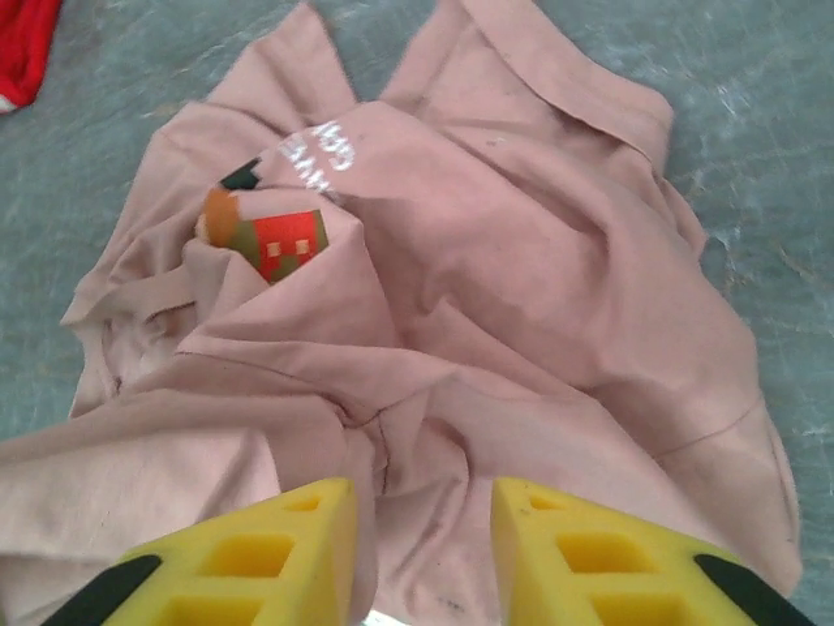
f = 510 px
- What distance along the pointing axis separates the jaws from the pink cloth at (504, 313)?
- 5.0 inches
- Before grasping the pink cloth at (504, 313), does the gripper need to go left? (Y/N)
- N
